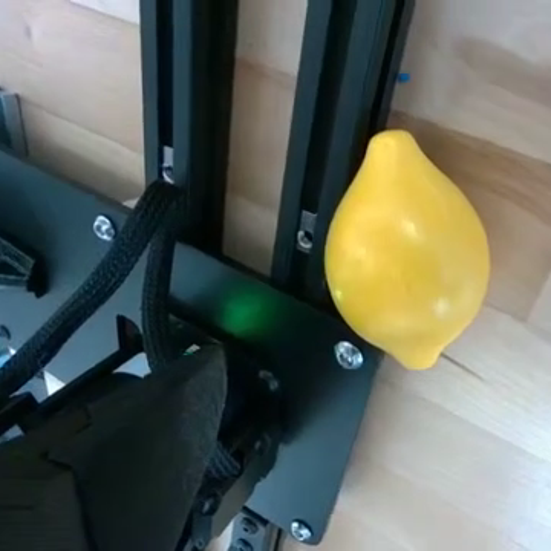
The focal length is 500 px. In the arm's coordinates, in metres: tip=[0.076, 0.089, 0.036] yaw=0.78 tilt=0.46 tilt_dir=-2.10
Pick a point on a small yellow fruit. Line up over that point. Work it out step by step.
Small yellow fruit: pixel (406, 239)
Where the gripper would land: (423, 316)
Gap right in the image ≈ -0.007 m
Gap up in the image ≈ 0.020 m
Image right, in the arm's axes = (cos(yaw), sin(yaw)) = (cos(0.78), sin(0.78)) = (0.711, 0.703)
Image up, in the arm's axes = (-sin(yaw), cos(yaw)) = (-0.703, 0.711)
Move = gap right × image right + gap up × image up = -0.007 × (0.711, 0.703) + 0.020 × (-0.703, 0.711) = (-0.019, 0.009) m
Goal = tip + move = (0.076, 0.089) + (-0.019, 0.009) = (0.057, 0.098) m
Length of the move = √((-0.019)² + 0.009²) = 0.021 m
Lined up before the move (within 0.02 m)? 0.021 ≥ 0.02, so no
